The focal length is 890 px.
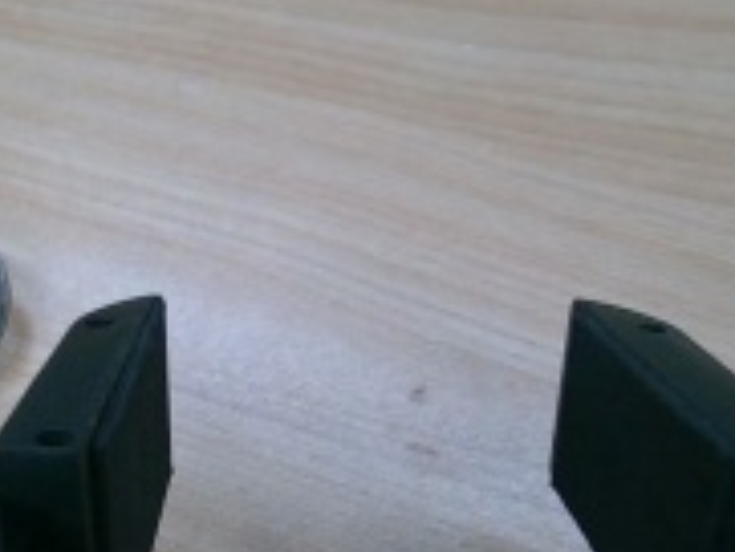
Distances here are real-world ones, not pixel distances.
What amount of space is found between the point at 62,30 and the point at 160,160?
0.04 metres

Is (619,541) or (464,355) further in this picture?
(464,355)

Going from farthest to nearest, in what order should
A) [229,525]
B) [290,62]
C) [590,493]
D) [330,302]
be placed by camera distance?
1. [290,62]
2. [330,302]
3. [229,525]
4. [590,493]

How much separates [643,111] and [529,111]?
0.82 inches

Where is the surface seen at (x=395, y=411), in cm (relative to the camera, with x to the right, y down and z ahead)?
(0.4, 2.1, 13.3)

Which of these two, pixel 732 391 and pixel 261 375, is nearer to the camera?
pixel 732 391

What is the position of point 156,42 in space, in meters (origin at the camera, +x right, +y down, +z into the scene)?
(-0.043, -0.047, 0.180)

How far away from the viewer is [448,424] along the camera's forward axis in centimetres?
13.3

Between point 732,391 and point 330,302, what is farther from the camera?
point 330,302

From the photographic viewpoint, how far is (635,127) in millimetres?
168

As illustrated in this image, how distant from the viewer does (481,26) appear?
0.602ft

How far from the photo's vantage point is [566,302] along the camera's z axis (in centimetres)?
14.6

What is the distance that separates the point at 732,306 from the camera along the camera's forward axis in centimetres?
14.6

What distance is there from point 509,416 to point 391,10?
0.09 metres

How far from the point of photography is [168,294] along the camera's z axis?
0.14 meters

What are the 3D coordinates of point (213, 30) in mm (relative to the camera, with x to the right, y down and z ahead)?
(-32, -50, 182)

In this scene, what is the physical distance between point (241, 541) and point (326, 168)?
7.0 centimetres

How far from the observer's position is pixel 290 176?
0.525 ft

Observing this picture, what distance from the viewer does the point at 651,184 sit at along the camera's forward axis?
160 millimetres

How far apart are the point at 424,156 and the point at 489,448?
0.190 feet

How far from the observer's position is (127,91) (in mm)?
172

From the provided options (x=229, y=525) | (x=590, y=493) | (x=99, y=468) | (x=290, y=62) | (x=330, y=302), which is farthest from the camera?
(x=290, y=62)
